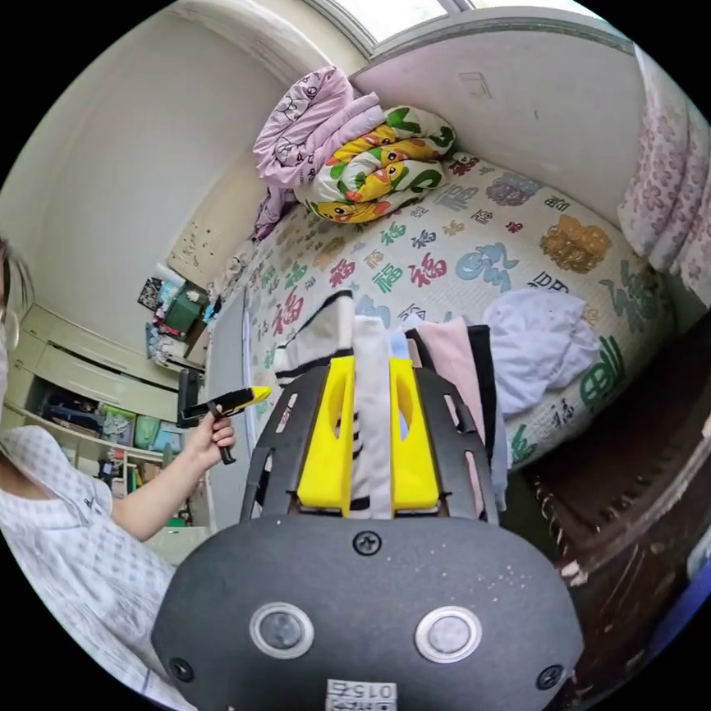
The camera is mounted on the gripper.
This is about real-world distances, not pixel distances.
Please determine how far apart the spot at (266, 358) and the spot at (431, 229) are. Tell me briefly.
Around 87.2 centimetres, point to point.
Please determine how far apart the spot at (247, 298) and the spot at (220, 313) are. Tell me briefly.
Around 51.6 centimetres, point to point.
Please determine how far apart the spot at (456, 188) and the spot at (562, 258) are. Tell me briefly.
Around 53.2 centimetres, point to point.
